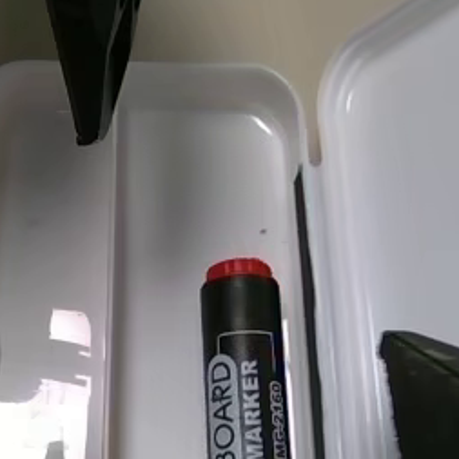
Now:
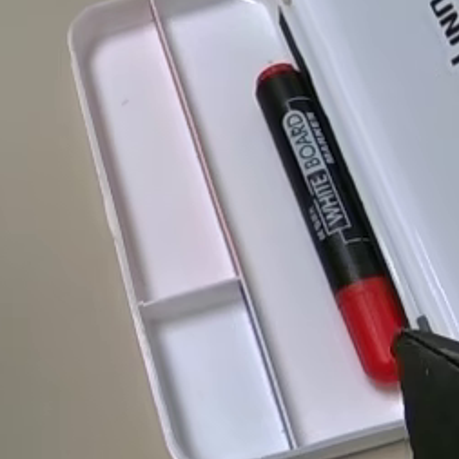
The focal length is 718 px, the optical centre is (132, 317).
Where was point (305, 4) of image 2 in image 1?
[341, 176]
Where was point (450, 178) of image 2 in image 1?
out of view
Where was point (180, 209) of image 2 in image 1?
[56, 435]
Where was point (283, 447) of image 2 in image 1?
out of view
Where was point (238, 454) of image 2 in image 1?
out of view
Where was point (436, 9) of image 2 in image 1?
out of view
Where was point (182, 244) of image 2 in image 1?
out of view
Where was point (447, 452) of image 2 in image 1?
on the gripper
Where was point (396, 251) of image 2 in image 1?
out of view
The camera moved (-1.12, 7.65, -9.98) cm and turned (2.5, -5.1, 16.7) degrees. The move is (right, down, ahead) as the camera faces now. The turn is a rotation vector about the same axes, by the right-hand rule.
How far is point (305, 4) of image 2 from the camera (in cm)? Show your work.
In image 1: (341, 176)
Lens distortion: small
With the camera's turn undone = (341, 176) rotated by (-2.5, 5.1, -16.7) degrees = (363, 140)
Disparity in y = 140 - 4 = 136 px
Pixels from centre = 140 - 317 = -177 px
Depth = (focal length * move down - pixels from centre * move ahead) / disparity = (718 * 7.65 - (-177) * (-9.98)) / 136 = (5492.7 - 1766.46) / 136 = 3726.24 / 136 = 27.4 cm
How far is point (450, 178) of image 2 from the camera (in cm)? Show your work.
In image 1: out of view, so can't triangulate
Depth ~ 21.9 cm
